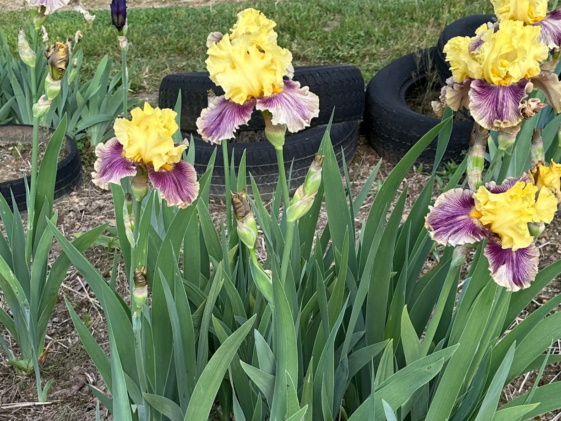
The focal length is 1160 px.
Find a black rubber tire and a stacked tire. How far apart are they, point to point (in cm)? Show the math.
Black rubber tire: pixel (314, 77), depth ≈ 303.0 cm
Stacked tire: pixel (249, 138), depth ≈ 325.6 cm
Gap across the image ≈ 23.1 cm
Depth gap = 325.6 − 303.0 = 22.6 cm
Distance = √(gap across the image² + depth gap²) = √(23.1² + 22.6²) = 32.3 cm
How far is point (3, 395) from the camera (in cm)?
227.6
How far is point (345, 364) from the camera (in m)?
1.92
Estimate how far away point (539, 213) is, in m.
1.60
